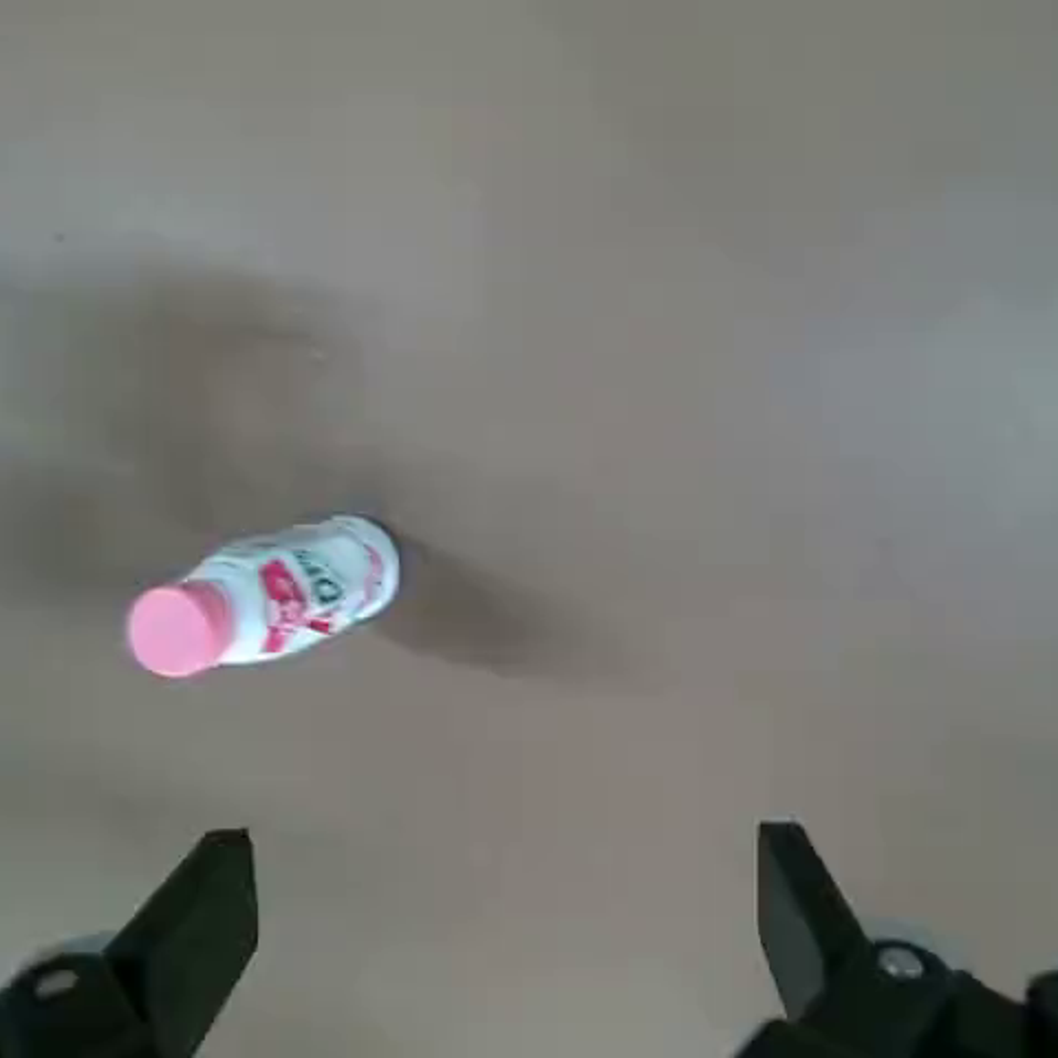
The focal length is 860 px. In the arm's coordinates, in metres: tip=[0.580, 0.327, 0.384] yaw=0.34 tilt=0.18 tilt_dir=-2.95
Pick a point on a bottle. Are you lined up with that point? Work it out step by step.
Bottle: pixel (281, 594)
Spot straight below the gripper: (656, 566)
Error right in the image: about -0.164 m
Error up in the image: about 0.005 m, after correcting for the viewing angle (in raw pixels, the point is below the landing spot)
Image right, in the arm's axes = (cos(yaw), sin(yaw)) = (cos(0.34), sin(0.34)) = (0.943, 0.333)
Image up, in the arm's axes = (-sin(yaw), cos(yaw)) = (-0.333, 0.943)
Move = error right * image right + error up * image up = -0.164 * (0.943, 0.333) + 0.005 * (-0.333, 0.943) = (-0.156, -0.050) m
Target = tip + move = (0.580, 0.327) + (-0.156, -0.050) = (0.424, 0.277) m
Distance to move = sqrt((-0.156)^2 + (-0.050)^2) = 0.164 m
Lined up (within 0.02 m)? 0.164 >= 0.02, so no
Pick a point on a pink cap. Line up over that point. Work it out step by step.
Pink cap: pixel (177, 622)
Spot straight below the gripper: (656, 566)
Error right in the image: about -0.184 m
Error up in the image: about 0.001 m
Image right, in the arm's axes = (cos(yaw), sin(yaw)) = (cos(0.34), sin(0.34)) = (0.943, 0.333)
Image up, in the arm's axes = (-sin(yaw), cos(yaw)) = (-0.333, 0.943)
Move = error right * image right + error up * image up = -0.184 * (0.943, 0.333) + 0.001 * (-0.333, 0.943) = (-0.174, -0.060) m
Target = tip + move = (0.580, 0.327) + (-0.174, -0.060) = (0.406, 0.267) m
Distance to move = sqrt((-0.174)^2 + (-0.060)^2) = 0.184 m
Lined up to begin with (within 0.02 m)? 0.184 >= 0.02, so no
